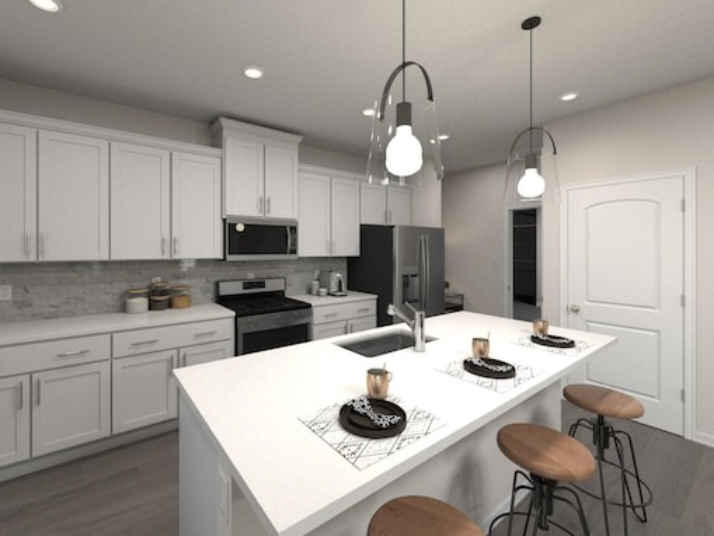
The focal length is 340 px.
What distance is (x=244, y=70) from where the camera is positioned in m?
2.27

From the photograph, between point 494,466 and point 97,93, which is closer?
point 494,466

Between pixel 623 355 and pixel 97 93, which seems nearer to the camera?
pixel 97 93

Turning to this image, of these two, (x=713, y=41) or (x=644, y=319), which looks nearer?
(x=713, y=41)

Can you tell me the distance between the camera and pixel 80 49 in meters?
1.94

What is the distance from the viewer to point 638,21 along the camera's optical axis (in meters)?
1.93

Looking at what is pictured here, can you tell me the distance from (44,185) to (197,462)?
7.46 ft

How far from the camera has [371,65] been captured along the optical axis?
228 centimetres

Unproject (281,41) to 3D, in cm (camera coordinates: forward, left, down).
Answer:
(196, 47, -138)

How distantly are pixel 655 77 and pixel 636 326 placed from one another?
1.97 meters

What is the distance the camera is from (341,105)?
2938 millimetres

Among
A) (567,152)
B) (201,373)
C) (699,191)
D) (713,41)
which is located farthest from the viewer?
(567,152)

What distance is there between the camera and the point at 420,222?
4.59 metres

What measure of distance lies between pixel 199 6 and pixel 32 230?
74.9 inches

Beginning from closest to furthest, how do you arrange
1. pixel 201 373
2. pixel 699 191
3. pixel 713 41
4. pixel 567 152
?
pixel 201 373
pixel 713 41
pixel 699 191
pixel 567 152

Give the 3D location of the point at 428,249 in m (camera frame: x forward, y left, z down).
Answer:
(4.30, -0.85, -0.26)

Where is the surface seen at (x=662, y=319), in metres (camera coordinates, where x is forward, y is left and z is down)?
(3.02, -2.46, 0.40)

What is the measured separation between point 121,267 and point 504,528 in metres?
3.26

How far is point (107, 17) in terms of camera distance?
1663 millimetres

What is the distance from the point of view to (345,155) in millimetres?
4549

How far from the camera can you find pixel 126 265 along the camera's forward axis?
2853mm

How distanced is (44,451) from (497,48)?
12.6 ft

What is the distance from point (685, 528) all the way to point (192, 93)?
4.13 meters
